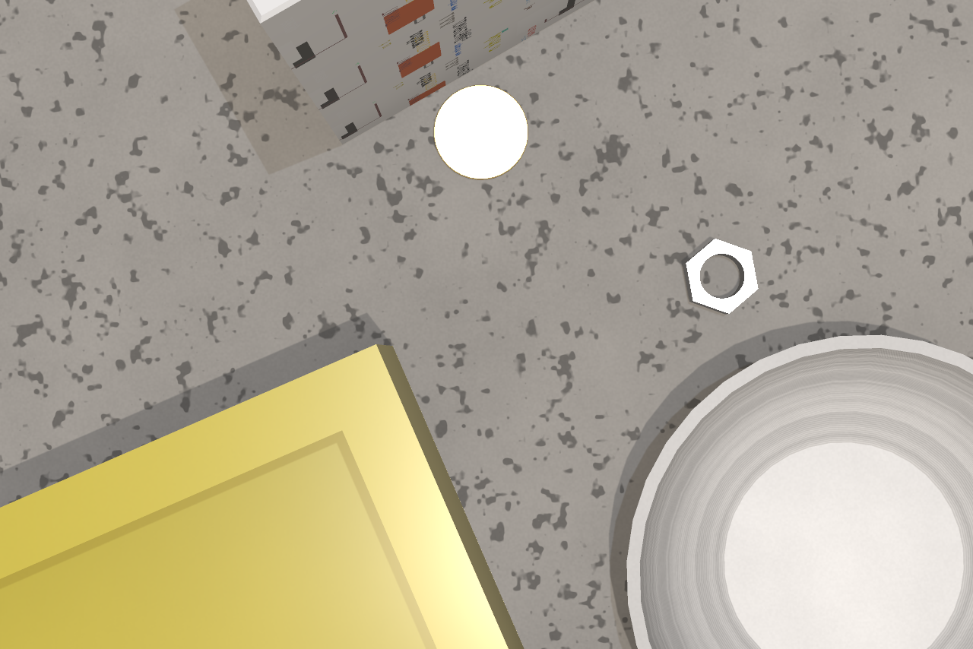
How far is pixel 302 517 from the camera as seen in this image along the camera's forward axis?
1.614 feet

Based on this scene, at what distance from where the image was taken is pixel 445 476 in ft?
1.545

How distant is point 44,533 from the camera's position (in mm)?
420

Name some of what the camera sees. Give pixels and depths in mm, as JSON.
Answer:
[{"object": "nut", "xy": [743, 267], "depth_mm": 487}]

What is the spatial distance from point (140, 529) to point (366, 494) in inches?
2.20

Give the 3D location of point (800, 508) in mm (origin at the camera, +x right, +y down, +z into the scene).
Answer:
(77, 45, 491)

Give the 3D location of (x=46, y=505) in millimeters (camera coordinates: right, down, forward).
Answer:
(-92, 38, 420)

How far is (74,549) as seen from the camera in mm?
492

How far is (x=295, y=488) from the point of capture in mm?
492

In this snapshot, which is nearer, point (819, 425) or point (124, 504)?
point (124, 504)

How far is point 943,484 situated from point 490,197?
0.430 ft

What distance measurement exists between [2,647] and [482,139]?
6.72 inches

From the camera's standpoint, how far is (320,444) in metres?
0.492

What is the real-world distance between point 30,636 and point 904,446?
8.59 inches

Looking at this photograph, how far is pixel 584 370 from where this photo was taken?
0.495 metres

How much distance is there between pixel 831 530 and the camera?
49.1 cm
